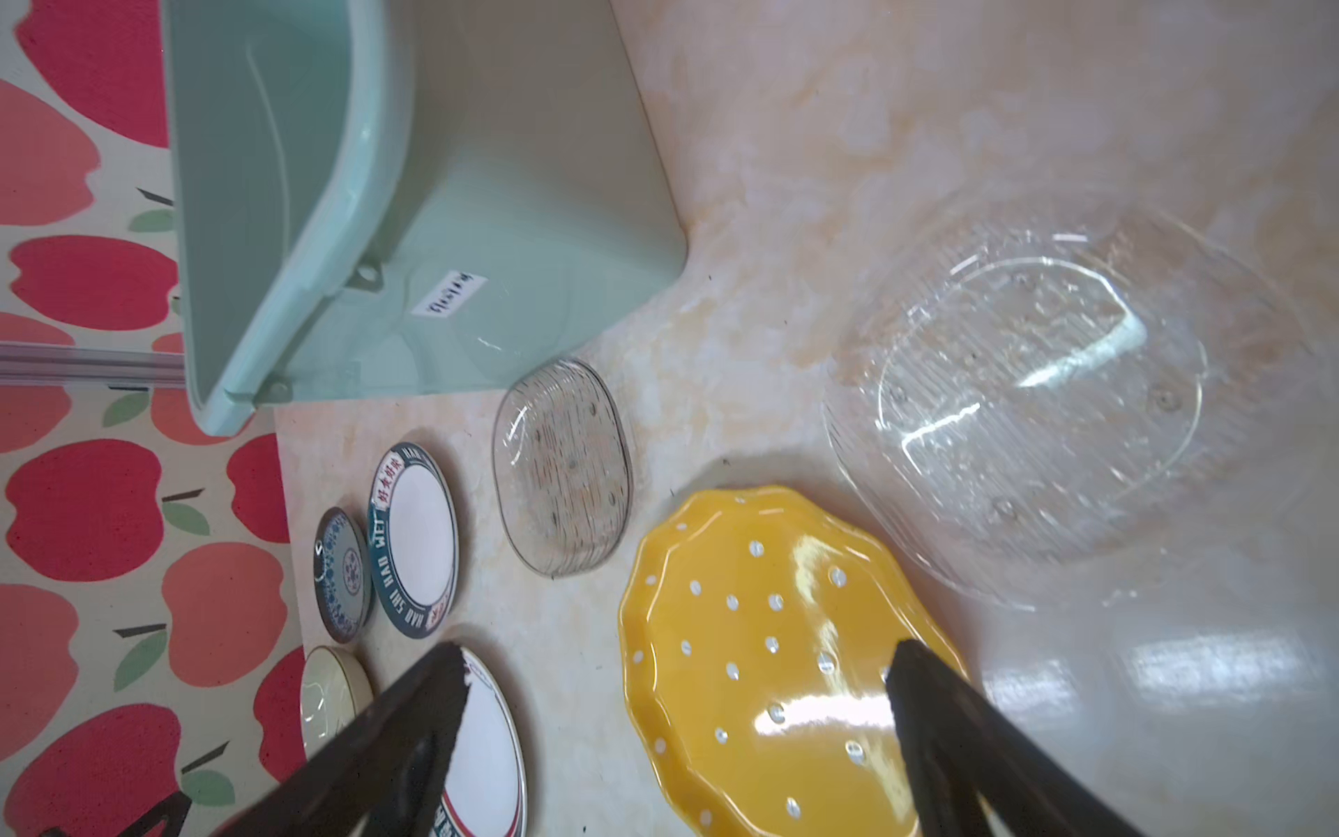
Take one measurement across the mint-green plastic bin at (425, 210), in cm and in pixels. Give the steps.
True size ≈ 30.3 cm
Edges: (178, 218), (667, 186)
Apparent size = √((667 - 178)² + (218 - 186)²) = 490 px
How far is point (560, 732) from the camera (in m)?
0.365
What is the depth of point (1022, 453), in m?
0.198
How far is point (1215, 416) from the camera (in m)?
0.166
